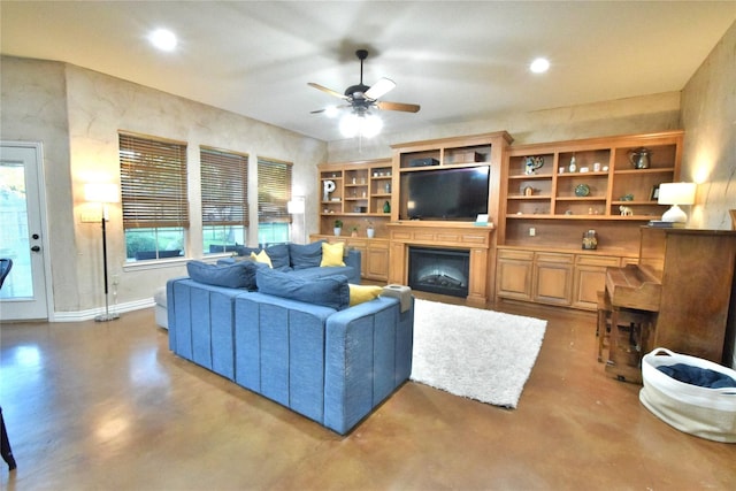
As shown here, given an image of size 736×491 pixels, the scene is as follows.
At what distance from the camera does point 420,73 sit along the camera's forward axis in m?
3.77

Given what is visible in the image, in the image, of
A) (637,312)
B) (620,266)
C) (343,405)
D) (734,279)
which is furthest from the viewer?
(620,266)

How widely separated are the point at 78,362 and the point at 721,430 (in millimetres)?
4792

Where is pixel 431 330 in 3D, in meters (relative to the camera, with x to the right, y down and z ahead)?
(0.74, 0.98, 3.70)

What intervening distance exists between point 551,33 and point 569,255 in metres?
2.78

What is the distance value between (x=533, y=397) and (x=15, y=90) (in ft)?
19.9

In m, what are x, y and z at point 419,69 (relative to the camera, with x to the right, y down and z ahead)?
(0.59, -2.02, 3.68)

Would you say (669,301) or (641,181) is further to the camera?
(641,181)

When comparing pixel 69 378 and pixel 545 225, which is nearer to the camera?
pixel 69 378

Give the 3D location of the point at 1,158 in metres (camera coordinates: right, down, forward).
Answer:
(-4.16, -0.99, 3.65)

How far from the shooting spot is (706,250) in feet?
7.66

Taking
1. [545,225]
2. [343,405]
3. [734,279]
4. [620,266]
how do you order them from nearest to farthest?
1. [343,405]
2. [734,279]
3. [620,266]
4. [545,225]

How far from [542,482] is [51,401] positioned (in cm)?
319

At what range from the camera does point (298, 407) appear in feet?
7.00

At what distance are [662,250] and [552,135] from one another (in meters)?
2.66

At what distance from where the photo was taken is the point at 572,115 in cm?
478

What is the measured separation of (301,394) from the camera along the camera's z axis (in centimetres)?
210

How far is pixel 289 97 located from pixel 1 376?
4200 millimetres

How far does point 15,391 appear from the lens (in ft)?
7.80

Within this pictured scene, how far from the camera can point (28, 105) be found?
12.0 feet

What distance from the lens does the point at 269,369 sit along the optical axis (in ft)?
7.40

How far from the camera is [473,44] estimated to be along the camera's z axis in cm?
312

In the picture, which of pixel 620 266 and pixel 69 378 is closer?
pixel 69 378
